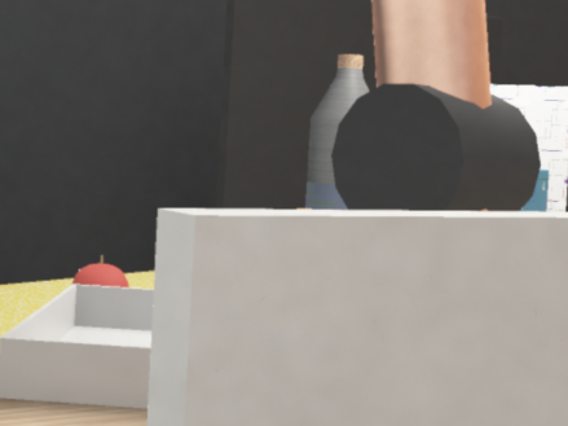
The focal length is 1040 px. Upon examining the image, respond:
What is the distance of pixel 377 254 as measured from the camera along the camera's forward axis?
30.8cm

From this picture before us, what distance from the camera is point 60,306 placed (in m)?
0.98

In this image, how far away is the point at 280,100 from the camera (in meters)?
2.46

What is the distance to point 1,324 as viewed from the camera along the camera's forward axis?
1.06 m

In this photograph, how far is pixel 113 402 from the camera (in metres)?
0.78

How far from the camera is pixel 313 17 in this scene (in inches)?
98.31

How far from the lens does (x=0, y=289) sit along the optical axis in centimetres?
127.9

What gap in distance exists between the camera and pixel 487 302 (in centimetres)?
33.7
